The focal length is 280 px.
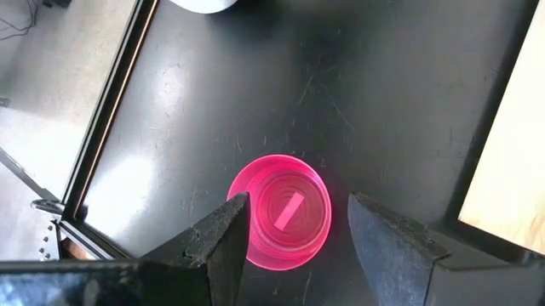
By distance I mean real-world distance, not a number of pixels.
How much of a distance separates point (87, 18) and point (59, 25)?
396 millimetres

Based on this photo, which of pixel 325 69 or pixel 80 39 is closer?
pixel 325 69

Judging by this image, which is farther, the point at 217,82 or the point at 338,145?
the point at 217,82

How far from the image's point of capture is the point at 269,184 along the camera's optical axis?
339mm

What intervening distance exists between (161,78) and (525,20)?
470 mm

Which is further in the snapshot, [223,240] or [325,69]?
[325,69]

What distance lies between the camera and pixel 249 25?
1.293 feet

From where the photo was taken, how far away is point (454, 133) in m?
0.27

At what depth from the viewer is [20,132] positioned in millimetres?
2512

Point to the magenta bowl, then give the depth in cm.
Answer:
[283,211], 32.8 cm

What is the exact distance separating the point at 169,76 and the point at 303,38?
0.23 m

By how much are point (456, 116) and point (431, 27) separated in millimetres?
103

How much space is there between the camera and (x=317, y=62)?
1.128ft

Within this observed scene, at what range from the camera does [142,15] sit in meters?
0.50

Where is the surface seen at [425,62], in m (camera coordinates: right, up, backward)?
(0.161, 0.101, -0.293)

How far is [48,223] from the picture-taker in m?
0.49

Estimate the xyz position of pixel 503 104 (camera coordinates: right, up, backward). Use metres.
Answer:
(0.187, 0.043, -0.223)

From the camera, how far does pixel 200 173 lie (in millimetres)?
392
